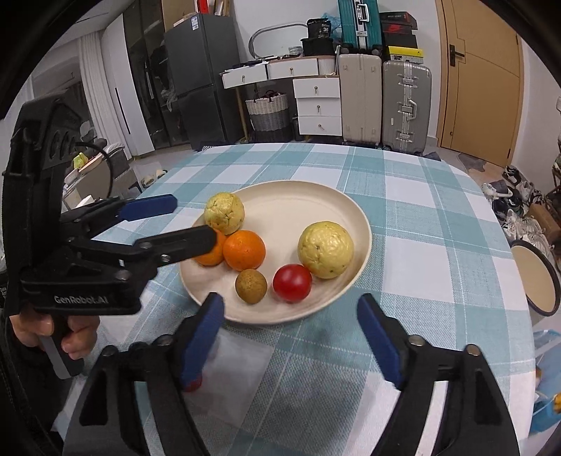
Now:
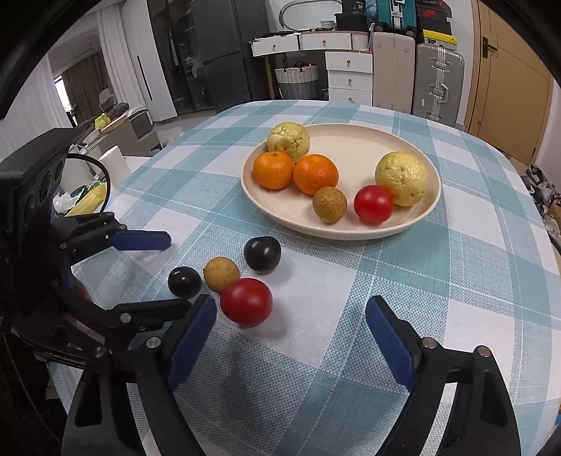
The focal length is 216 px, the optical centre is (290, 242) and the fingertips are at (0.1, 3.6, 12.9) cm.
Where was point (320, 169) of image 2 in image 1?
[245, 249]
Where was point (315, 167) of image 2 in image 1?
[240, 246]
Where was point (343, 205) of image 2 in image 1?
[260, 288]
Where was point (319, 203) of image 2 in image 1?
[239, 287]
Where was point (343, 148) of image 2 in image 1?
[277, 211]
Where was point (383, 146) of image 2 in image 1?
[317, 205]
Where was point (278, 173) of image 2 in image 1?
[209, 252]
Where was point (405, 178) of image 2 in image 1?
[320, 256]
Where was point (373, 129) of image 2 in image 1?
[311, 183]
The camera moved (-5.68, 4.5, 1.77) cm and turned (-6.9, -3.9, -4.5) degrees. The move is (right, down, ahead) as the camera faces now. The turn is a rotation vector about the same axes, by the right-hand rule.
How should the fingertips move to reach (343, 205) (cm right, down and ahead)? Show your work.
Same point in image 1: (260, 288)
Lens distortion: small
Corrected for the turn = (260, 288) rotated by (6.9, 3.9, 4.5) degrees = (273, 259)
Shift in x = 273 - 343 = -70 px
Pixels from centre = 273 - 290 = -17 px
Depth = (focal length * move right - pixels from centre * move ahead) / shift = (216 * (-5.68) - (-17) * 1.77) / (-70) = (-1226.88 - (-30.09)) / (-70) = -1196.79 / (-70) = 17.1 cm
Right of the camera = (x - centre x) * depth / focal length = (343 - 290) * 17.1 / 216 = 4.2 cm
Down from the camera = (y - centre y) * depth / focal length = (205 - 242) * 17.1 / 216 = -2.9 cm
Offset = (right, down, depth) - fingertips = (4.2, -2.9, 17.1) - (0.1, 3.6, 12.9) = (4.1, -6.5, 4.2) cm
Would the fingertips close on that exact spot? no
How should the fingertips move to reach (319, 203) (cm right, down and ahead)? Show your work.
Same point in image 1: (239, 287)
Lens distortion: small
Corrected for the turn = (239, 287) rotated by (6.9, 3.9, 4.5) degrees = (253, 257)
Shift in x = 253 - 319 = -66 px
Pixels from centre = 253 - 290 = -37 px
Depth = (focal length * move right - pixels from centre * move ahead) / shift = (216 * (-5.68) - (-37) * 1.77) / (-66) = (-1226.88 - (-65.49)) / (-66) = -1161.39 / (-66) = 17.6 cm
Right of the camera = (x - centre x) * depth / focal length = (319 - 290) * 17.6 / 216 = 2.4 cm
Down from the camera = (y - centre y) * depth / focal length = (203 - 242) * 17.6 / 216 = -3.2 cm
Offset = (right, down, depth) - fingertips = (2.4, -3.2, 17.6) - (0.1, 3.6, 12.9) = (2.3, -6.8, 4.7) cm
Would the fingertips close on that exact spot? no
